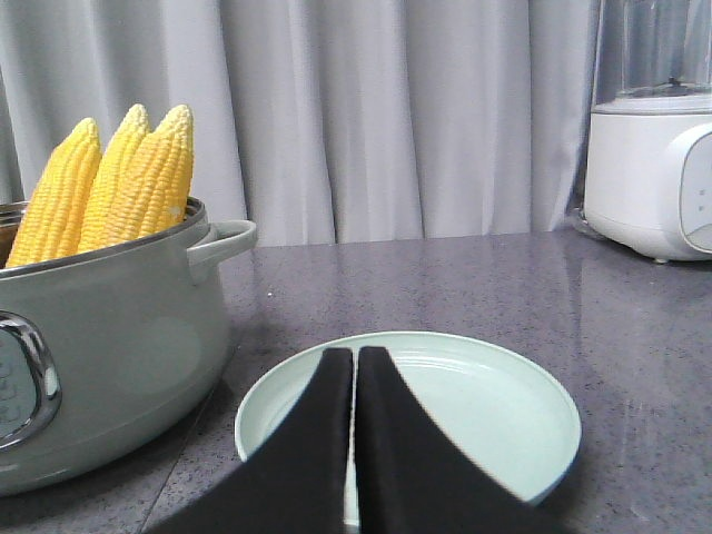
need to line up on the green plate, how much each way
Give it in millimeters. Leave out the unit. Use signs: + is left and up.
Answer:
[-85, -146]
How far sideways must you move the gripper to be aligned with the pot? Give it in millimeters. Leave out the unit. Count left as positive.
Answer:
+133
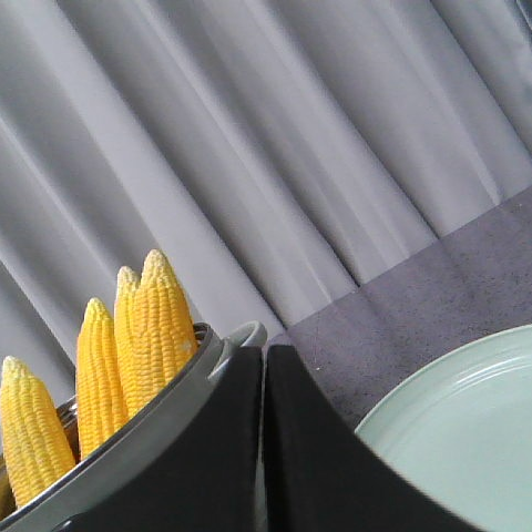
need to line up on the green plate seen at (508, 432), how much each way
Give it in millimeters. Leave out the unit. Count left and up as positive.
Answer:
[-138, -137]
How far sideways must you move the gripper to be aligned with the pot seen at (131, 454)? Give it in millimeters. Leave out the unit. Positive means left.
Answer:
+70
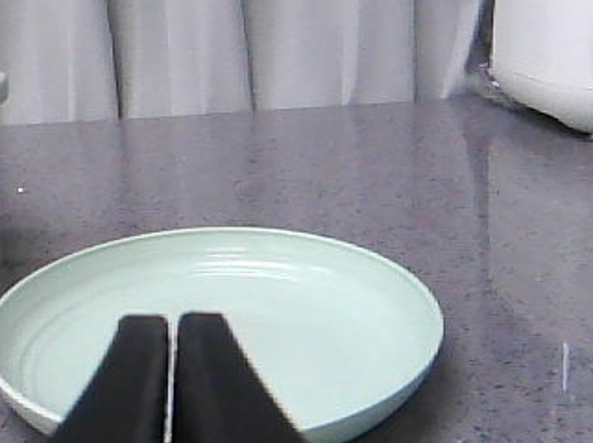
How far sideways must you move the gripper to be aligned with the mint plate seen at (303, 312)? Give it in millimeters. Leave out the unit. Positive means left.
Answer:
-64
